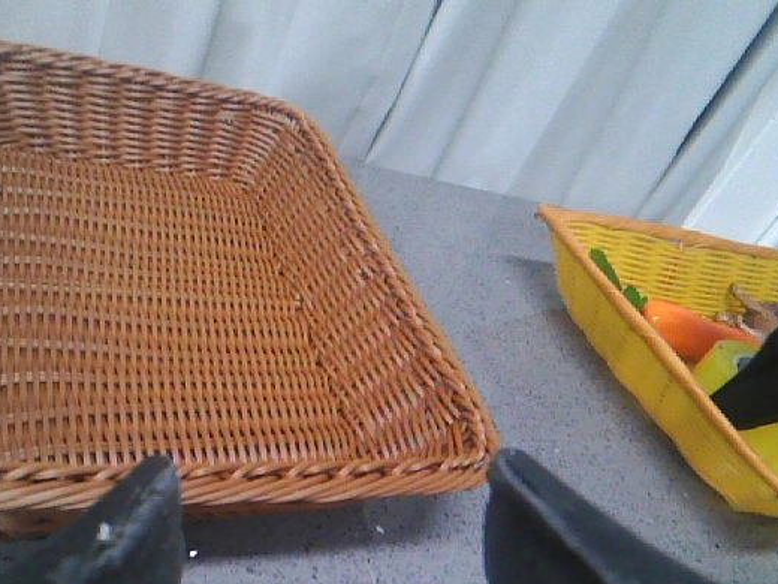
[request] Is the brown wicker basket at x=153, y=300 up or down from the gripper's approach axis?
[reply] down
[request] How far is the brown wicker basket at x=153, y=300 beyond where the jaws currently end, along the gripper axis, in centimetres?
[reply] around 27.9 cm
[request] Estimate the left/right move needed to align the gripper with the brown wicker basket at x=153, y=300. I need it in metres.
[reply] left 0.092 m
